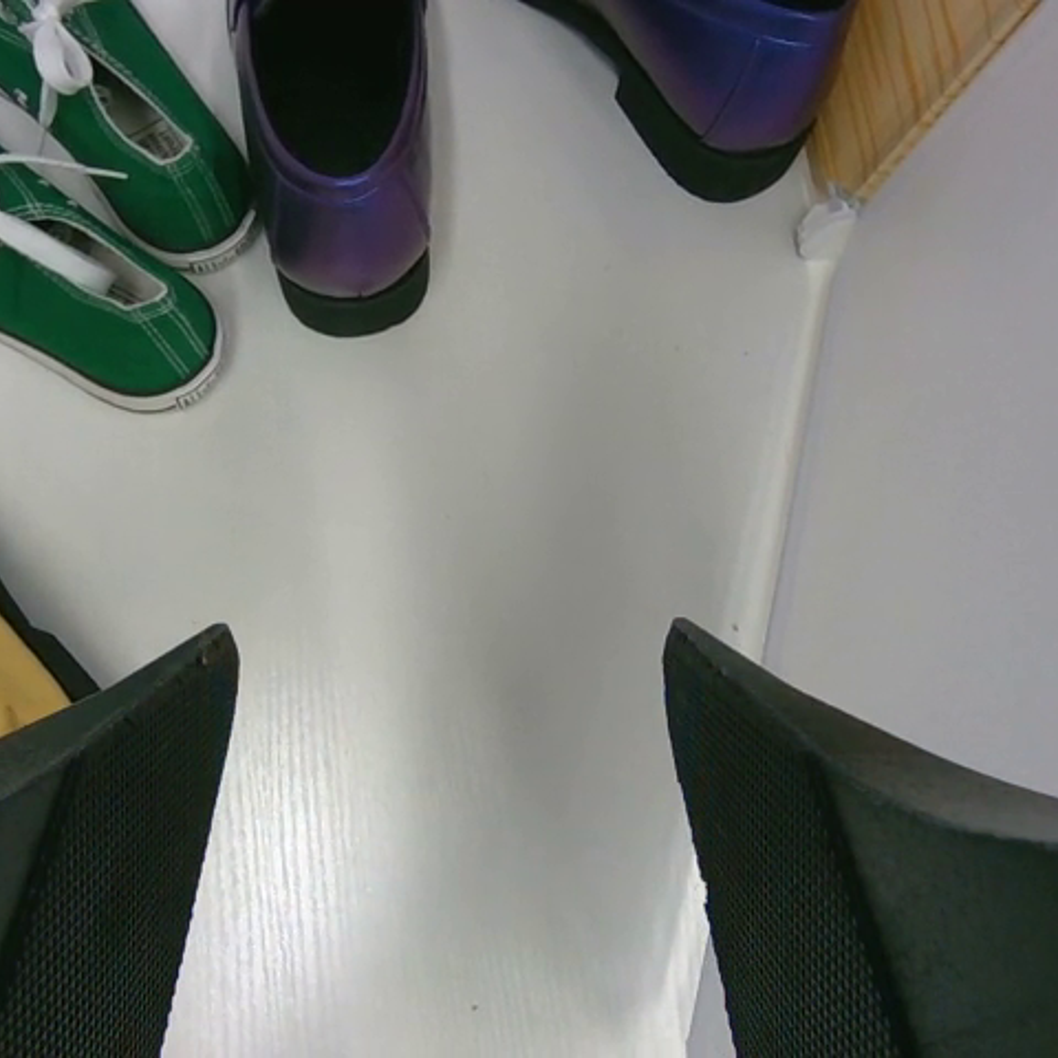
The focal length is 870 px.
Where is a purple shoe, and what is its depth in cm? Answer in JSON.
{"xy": [331, 71], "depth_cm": 36.0}
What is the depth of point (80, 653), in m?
0.39
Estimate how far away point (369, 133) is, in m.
0.34
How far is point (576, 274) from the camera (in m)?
0.43
